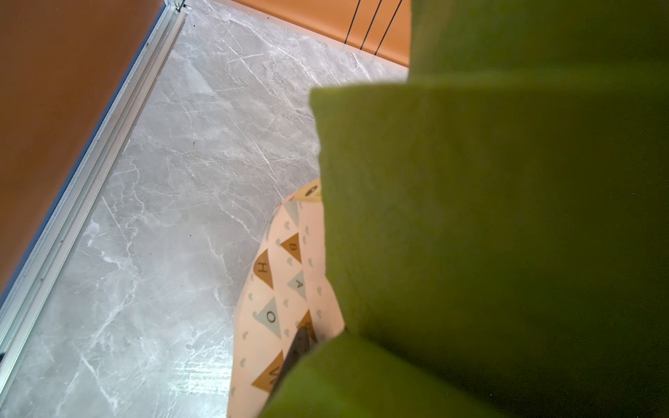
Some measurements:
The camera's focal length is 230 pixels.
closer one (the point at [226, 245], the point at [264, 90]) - The point at [226, 245].
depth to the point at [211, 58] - 391mm.
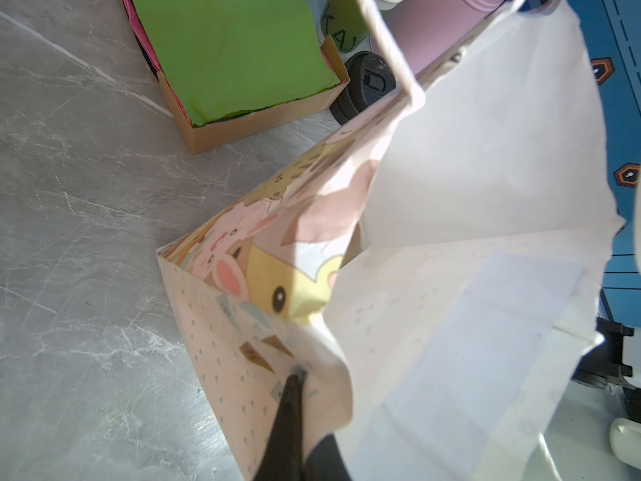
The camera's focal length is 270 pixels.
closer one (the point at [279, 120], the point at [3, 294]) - The point at [3, 294].
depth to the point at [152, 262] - 272mm.
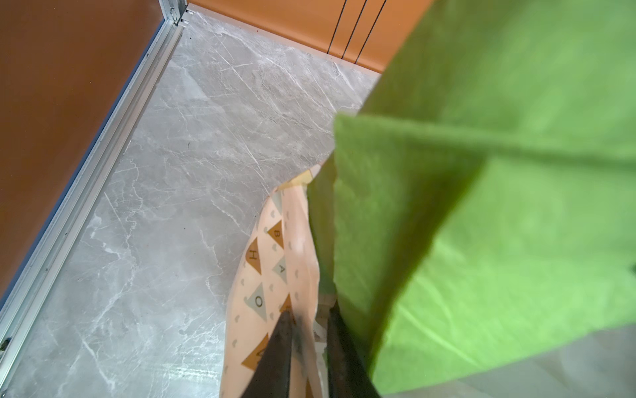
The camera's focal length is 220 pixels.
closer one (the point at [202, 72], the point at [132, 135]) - The point at [132, 135].
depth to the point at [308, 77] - 470mm.
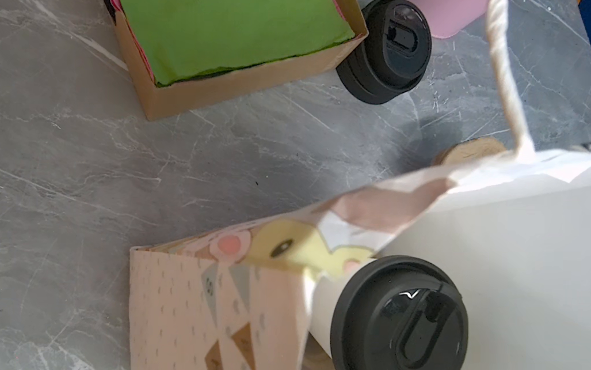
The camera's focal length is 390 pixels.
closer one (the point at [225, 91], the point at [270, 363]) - The point at [270, 363].
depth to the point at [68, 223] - 283mm.
